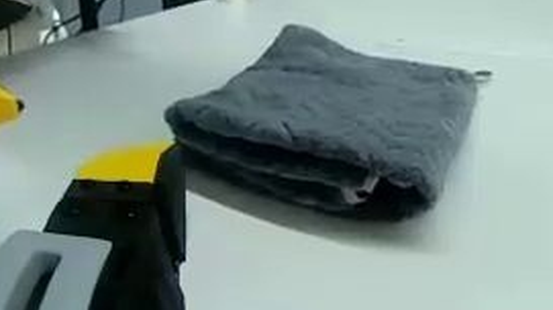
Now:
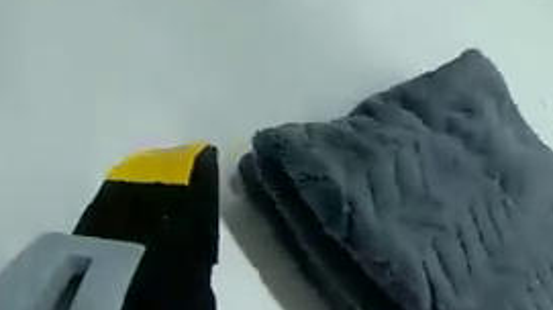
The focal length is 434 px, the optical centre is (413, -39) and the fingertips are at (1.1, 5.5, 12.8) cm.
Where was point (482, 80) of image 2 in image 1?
[304, 39]
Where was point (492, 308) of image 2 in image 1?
[334, 123]
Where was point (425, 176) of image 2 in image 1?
[270, 88]
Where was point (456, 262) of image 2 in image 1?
[302, 114]
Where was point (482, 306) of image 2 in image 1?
[326, 125]
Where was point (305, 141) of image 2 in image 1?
[190, 100]
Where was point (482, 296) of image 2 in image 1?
[325, 122]
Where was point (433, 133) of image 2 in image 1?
[271, 72]
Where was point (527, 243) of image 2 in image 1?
[364, 98]
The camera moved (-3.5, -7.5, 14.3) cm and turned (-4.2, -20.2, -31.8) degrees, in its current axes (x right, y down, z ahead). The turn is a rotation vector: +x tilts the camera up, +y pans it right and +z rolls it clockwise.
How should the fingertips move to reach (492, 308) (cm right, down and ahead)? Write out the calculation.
In image 1: (334, 123)
Lens distortion: too large to triangulate
Estimated depth ≈ 13.6 cm
Right of the camera ≈ 3.3 cm
Down from the camera ≈ 14.6 cm
From the fingertips = (right, down, depth) - fingertips = (3.3, 14.6, 13.6) - (1.1, 5.5, 12.8) = (2.2, 9.1, 0.8) cm
Between the fingers? no
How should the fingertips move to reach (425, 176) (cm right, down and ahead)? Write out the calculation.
In image 1: (270, 88)
Lens distortion: too large to triangulate
Estimated depth ≈ 20.4 cm
Right of the camera ≈ 0.6 cm
Down from the camera ≈ 11.1 cm
From the fingertips = (right, down, depth) - fingertips = (0.6, 11.1, 20.4) - (1.1, 5.5, 12.8) = (-0.5, 5.6, 7.6) cm
Between the fingers? no
